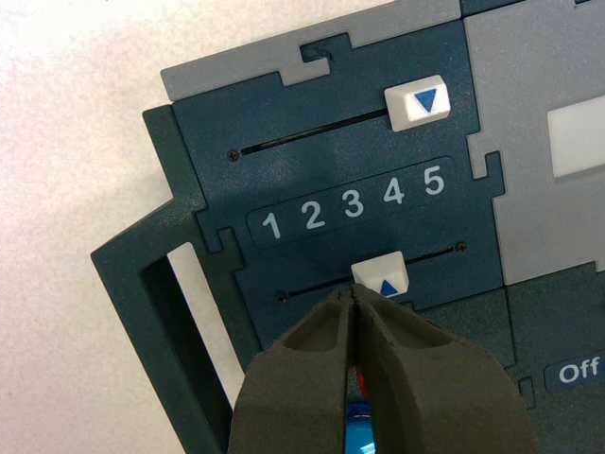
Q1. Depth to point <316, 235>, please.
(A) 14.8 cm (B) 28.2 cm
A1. A

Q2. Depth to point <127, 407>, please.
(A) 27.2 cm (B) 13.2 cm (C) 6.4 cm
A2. A

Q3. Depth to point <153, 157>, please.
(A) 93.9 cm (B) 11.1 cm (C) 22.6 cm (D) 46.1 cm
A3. C

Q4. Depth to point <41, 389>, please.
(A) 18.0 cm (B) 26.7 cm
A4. B

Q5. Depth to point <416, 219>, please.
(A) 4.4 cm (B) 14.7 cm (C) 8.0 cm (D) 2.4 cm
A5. B

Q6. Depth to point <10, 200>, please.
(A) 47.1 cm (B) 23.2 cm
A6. B

